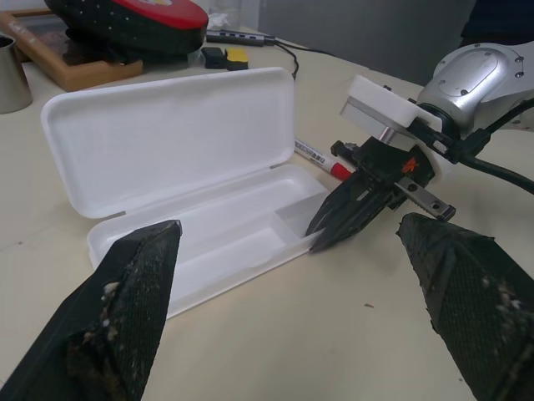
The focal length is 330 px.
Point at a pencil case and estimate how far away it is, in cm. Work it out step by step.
Position in the image: (192, 217)
Opposite edges: (83, 215), (293, 150)
Size in pixels = √((293 − 83)² + (215 − 150)²) = 220 px
Physical size ≈ 20.3 cm
Depth = focal length × physical size / size in pixels = 330 × 20.3 / 220 = 30.4 cm
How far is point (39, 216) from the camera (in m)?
0.267
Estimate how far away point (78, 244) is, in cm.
24.9
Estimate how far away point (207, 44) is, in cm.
65.4
